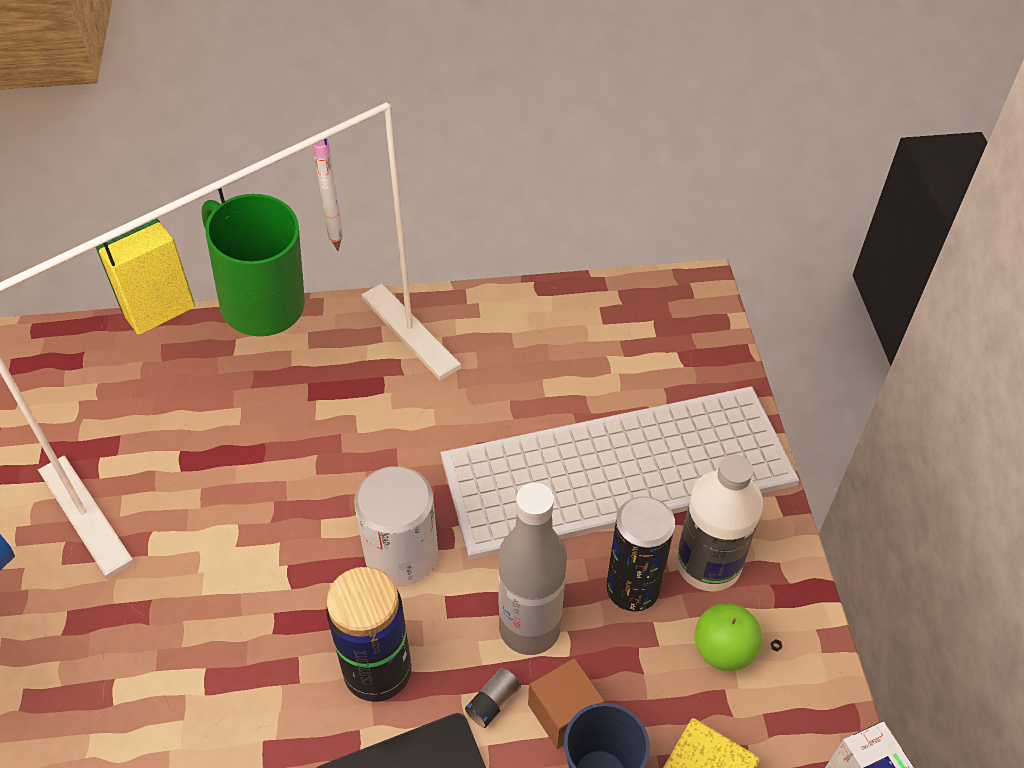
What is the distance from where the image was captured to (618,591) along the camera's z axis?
107.1 cm

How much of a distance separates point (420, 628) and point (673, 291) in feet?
1.74

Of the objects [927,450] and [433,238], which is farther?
[433,238]

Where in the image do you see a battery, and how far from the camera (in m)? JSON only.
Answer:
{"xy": [493, 697], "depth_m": 1.012}

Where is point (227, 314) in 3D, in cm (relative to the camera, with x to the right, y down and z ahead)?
(-26.7, -6.5, 104.6)

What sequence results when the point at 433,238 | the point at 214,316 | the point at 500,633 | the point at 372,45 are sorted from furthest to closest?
the point at 372,45
the point at 433,238
the point at 214,316
the point at 500,633

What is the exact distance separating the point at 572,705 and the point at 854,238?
1.98 metres

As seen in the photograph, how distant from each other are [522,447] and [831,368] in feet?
4.68

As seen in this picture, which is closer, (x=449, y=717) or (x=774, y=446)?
(x=449, y=717)

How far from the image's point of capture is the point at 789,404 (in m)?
2.38

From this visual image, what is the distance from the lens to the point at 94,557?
3.658 feet

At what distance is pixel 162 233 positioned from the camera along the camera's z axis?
38.99 inches

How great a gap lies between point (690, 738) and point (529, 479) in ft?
1.03

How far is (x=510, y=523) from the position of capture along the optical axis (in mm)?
1135

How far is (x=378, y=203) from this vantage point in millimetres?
2755

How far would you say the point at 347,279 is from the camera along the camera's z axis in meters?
2.60

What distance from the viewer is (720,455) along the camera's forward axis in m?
1.19

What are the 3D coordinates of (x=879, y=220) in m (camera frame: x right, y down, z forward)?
(0.800, -0.356, 2.429)

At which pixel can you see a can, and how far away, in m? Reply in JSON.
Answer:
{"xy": [639, 553], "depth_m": 1.001}
